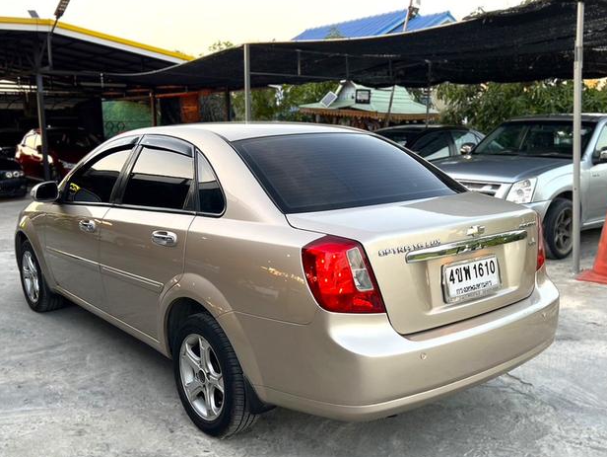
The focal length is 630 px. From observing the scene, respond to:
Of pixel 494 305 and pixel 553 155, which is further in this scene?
pixel 553 155

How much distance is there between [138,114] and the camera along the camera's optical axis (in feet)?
72.9

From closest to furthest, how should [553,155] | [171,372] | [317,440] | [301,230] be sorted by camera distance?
[301,230]
[317,440]
[171,372]
[553,155]

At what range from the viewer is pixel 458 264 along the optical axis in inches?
111

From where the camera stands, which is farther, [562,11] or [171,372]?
[562,11]

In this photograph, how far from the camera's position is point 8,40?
1559 centimetres

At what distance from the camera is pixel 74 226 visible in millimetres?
4269

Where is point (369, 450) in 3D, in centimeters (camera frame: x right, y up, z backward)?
(32, -108, -308)

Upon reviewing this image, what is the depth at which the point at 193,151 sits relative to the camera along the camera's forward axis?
3.37 m

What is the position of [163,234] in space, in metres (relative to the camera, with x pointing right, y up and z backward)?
(-0.74, -0.03, -3.31)

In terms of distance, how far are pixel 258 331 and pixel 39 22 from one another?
43.1 feet

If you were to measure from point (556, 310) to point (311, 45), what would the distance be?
255 inches

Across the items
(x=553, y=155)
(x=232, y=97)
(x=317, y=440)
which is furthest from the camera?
(x=232, y=97)

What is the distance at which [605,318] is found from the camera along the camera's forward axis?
5.16 m

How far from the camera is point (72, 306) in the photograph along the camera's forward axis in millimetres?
5416

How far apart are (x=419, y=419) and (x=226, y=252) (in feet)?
4.65

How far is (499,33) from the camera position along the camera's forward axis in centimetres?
759

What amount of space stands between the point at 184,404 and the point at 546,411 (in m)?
1.97

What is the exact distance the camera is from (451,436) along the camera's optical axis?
321 cm

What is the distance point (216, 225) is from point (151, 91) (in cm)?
1866

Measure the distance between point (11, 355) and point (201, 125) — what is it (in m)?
2.15

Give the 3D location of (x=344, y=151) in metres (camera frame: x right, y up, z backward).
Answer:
(0.22, 0.42, -3.53)

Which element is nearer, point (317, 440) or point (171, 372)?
point (317, 440)
